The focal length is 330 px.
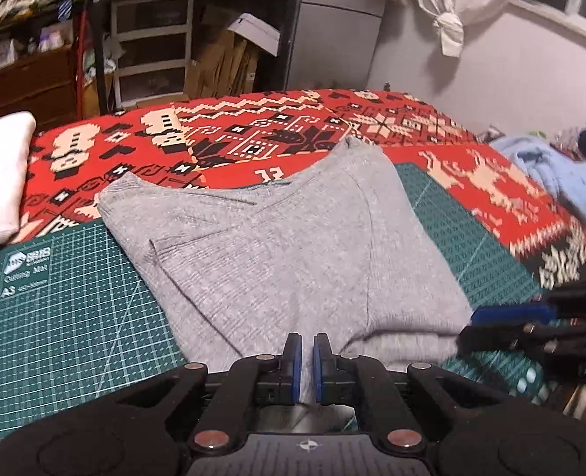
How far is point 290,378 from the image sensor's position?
0.096 m

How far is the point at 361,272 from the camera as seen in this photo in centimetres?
20.8

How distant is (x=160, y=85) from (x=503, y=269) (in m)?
1.954

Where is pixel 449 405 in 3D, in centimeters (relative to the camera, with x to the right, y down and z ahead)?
(3.6, 3.8, 6.2)

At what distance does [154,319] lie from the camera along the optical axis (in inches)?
7.36

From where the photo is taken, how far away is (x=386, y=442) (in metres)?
0.054

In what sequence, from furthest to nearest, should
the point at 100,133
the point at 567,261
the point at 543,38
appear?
1. the point at 543,38
2. the point at 100,133
3. the point at 567,261

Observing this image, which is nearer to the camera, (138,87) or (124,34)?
(124,34)

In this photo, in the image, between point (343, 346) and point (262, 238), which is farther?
point (262, 238)

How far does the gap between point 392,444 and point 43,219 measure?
0.322m

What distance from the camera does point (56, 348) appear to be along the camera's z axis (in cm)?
15.8

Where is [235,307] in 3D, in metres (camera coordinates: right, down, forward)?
(-0.032, 0.038, 0.177)

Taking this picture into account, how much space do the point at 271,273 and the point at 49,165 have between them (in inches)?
12.64

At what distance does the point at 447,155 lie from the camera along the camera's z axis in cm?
42.8

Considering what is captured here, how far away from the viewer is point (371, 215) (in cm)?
24.8

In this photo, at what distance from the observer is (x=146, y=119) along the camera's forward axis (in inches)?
15.97

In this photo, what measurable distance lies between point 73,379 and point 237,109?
15.99 inches

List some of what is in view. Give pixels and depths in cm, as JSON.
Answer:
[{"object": "grey ribbed sweater", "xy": [292, 251], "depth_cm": 21.9}]
